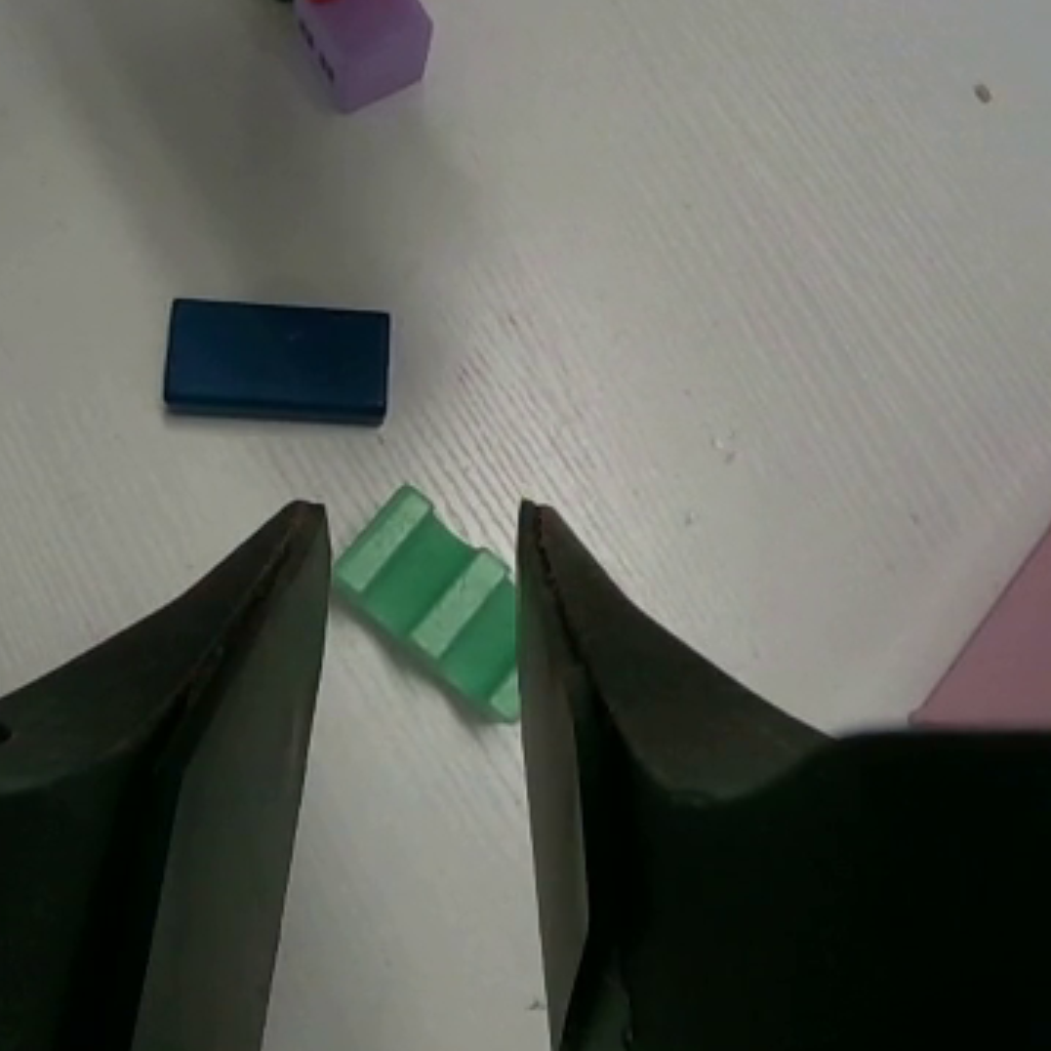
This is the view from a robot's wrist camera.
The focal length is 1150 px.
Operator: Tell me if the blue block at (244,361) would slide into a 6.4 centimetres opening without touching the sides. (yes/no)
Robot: Yes
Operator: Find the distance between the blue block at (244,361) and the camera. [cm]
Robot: Roughly 31 centimetres
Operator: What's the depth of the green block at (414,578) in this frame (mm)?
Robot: Roughly 291 millimetres
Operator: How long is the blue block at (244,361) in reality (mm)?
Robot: Roughly 59 millimetres
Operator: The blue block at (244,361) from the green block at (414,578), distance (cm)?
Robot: Roughly 7 centimetres
